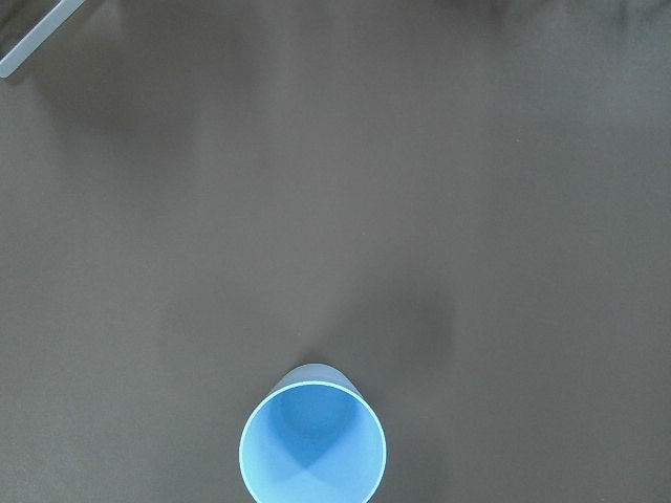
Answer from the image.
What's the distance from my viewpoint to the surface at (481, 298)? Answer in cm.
34.1 cm
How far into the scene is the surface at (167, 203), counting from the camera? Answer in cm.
33.2 cm
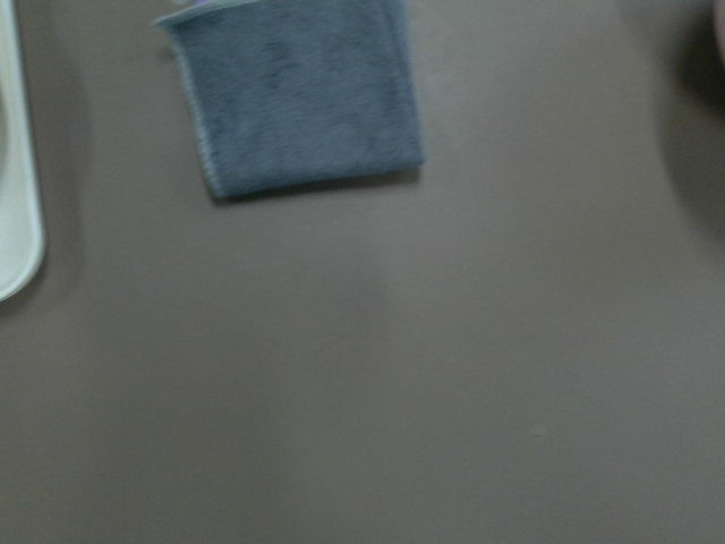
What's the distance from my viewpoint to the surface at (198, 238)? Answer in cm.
30.0 cm
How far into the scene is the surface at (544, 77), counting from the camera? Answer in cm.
32.4 cm
